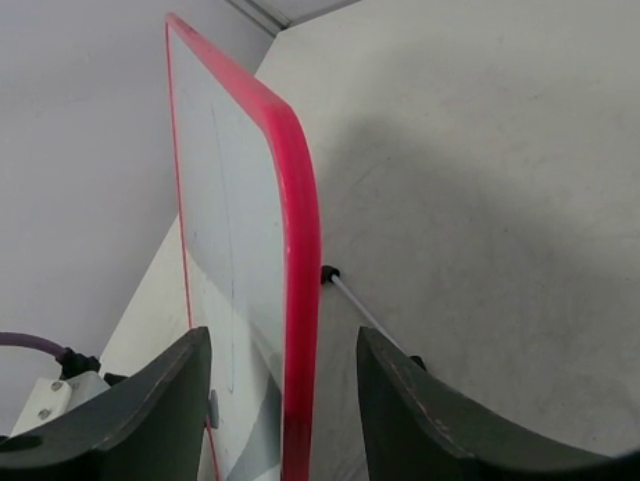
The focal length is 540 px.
> Given the spot at pixel (43, 287) and the spot at pixel (492, 242), return the one closer to the camera. Reply in plain English.
The spot at pixel (492, 242) is nearer.
> depth check: the spot at pixel (547, 223) vs the spot at pixel (288, 36), which is farther
Reply in plain English.
the spot at pixel (288, 36)
> How far is the spot at pixel (444, 280) from where the picture was taken in mm? Reply in plain English.
Somewhere near 319 mm.
> Which lies at the greater depth: the spot at pixel (300, 135) or the spot at pixel (590, 306)? Reply in plain English.
That would be the spot at pixel (590, 306).
> The spot at pixel (43, 287) and the spot at pixel (300, 135): distance in mm? Reply in plain English.
Around 843 mm, point to point.
> Distance between the spot at pixel (288, 36) and the spot at pixel (444, 280) please
Use mm. Reply in plain English.
Just about 591 mm.
